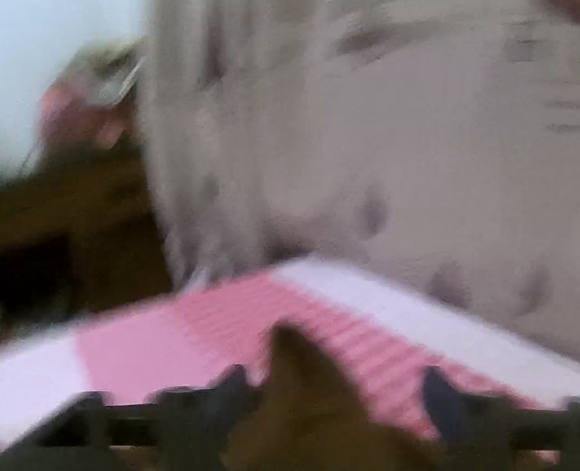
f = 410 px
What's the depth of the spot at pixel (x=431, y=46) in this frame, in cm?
Approximately 38.0 cm.

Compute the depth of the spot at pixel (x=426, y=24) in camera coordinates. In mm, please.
It's about 377 mm away.

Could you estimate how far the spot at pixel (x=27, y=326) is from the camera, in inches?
Looks like 36.0 in.

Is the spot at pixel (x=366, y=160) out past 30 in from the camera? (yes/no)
no

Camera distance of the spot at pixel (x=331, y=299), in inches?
The spot at pixel (x=331, y=299) sits about 19.8 in away.

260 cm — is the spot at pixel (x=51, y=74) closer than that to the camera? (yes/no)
yes

